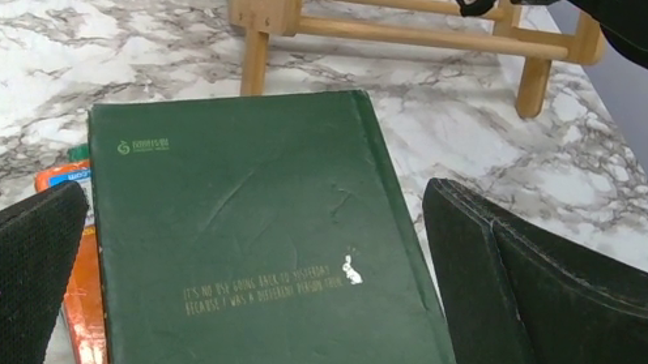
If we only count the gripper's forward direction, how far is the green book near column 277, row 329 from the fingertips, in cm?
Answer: about 0.6 centimetres
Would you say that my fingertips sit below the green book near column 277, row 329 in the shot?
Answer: no
